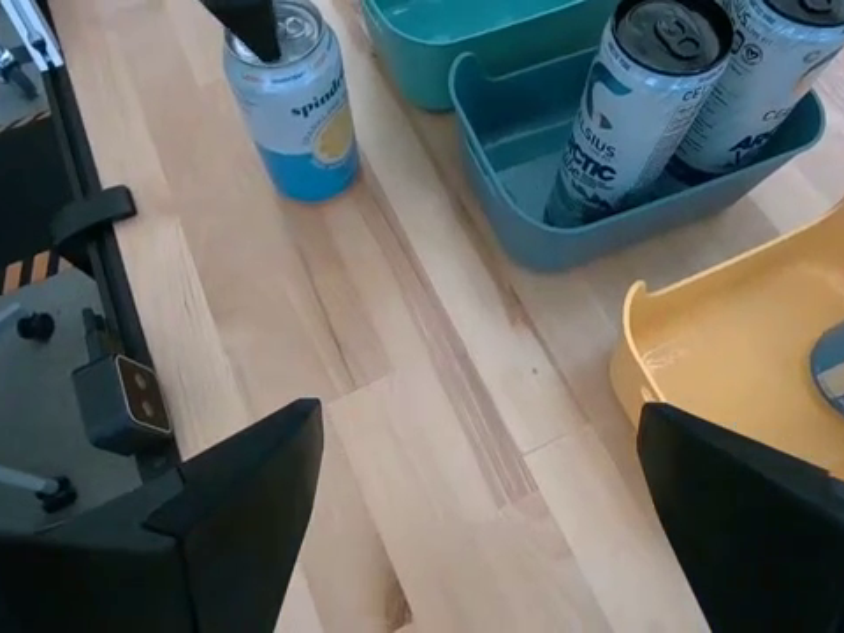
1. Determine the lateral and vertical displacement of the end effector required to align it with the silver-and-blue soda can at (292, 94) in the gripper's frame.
left 8.4 cm, up 6.2 cm
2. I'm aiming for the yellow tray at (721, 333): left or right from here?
right
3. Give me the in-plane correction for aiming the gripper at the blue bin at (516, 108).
right 5.2 cm, up 5.5 cm
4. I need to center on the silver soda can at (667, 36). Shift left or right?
right
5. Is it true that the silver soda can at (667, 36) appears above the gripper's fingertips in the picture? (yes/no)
yes
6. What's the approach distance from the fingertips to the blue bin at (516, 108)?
about 34.1 cm
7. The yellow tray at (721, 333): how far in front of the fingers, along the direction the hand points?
about 24.2 cm
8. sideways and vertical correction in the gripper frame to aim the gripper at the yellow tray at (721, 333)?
right 17.7 cm, down 8.0 cm
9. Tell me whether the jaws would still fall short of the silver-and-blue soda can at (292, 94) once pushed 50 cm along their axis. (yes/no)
no
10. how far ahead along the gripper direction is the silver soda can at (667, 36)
about 18.6 cm
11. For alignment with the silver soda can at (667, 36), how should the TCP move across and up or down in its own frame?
right 9.6 cm, up 8.6 cm
